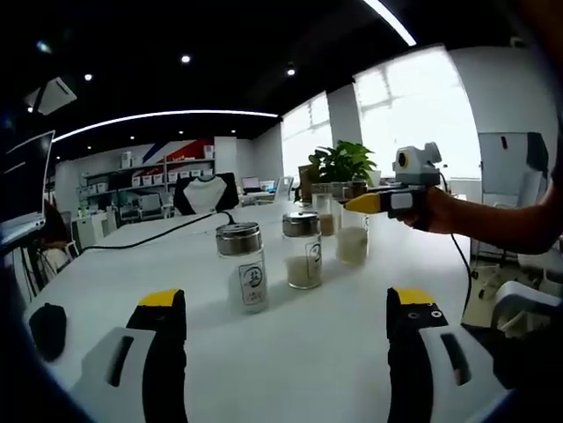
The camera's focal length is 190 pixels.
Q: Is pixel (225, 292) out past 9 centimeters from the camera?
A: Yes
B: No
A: A
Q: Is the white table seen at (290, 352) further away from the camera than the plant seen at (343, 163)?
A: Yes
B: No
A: B
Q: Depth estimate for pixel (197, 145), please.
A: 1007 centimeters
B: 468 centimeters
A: B
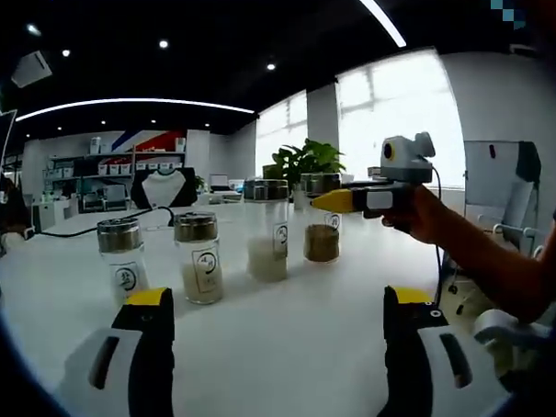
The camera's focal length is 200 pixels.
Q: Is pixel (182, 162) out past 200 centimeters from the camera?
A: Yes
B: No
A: A
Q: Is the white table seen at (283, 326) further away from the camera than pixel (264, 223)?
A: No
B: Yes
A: A
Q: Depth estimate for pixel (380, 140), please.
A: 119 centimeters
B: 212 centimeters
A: B
